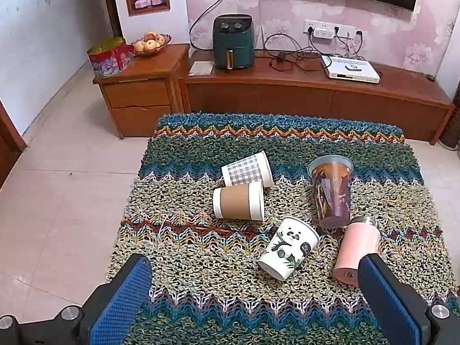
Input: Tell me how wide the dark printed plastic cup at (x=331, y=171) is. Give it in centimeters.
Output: Around 6.6 centimeters, I'd say.
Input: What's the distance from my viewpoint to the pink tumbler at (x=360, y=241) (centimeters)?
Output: 38.3 centimeters, roughly.
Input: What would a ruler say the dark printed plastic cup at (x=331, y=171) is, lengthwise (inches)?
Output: Best guess, 5.0 inches.
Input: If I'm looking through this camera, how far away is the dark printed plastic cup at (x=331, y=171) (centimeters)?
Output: 44.9 centimeters, roughly.
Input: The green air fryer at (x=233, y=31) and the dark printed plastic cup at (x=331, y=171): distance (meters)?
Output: About 1.095 meters apart.
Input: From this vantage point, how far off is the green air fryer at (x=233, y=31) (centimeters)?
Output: 120.6 centimeters.
